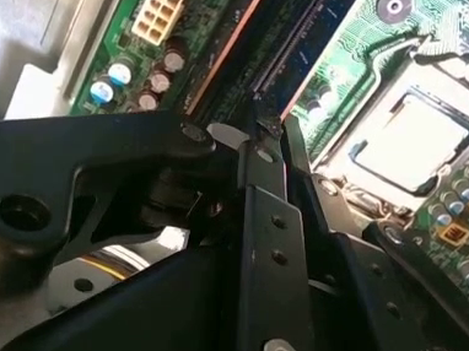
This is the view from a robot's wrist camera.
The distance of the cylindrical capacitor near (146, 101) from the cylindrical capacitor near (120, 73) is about 1.3 cm.
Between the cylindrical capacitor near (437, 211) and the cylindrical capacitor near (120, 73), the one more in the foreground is the cylindrical capacitor near (120, 73).
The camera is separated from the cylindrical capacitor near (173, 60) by 16.0 cm.
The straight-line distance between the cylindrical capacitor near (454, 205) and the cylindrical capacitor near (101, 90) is 14.6 cm.
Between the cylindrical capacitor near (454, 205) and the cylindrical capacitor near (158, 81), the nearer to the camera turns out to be the cylindrical capacitor near (158, 81).
